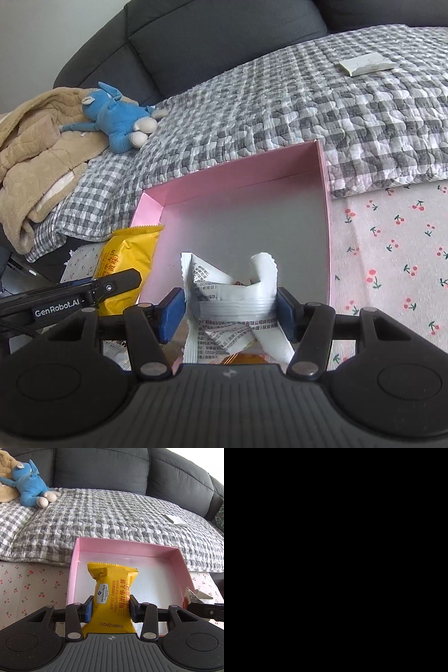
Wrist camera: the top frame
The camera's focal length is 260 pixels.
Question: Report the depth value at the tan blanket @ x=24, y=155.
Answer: 67.8 centimeters.

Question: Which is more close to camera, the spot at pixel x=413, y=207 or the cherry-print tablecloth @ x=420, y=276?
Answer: The cherry-print tablecloth @ x=420, y=276.

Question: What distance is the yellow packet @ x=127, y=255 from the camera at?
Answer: 22.6 centimeters.

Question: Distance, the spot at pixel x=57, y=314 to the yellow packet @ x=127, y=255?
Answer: 9.8 centimeters.

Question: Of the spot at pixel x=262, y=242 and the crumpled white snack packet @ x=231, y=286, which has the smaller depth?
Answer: The crumpled white snack packet @ x=231, y=286.

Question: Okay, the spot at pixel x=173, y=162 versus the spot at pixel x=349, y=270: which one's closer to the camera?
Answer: The spot at pixel x=349, y=270.

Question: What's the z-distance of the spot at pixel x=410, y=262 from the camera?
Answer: 19.0 centimeters.

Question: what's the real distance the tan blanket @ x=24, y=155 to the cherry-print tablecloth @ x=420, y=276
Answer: 105.4 centimeters.

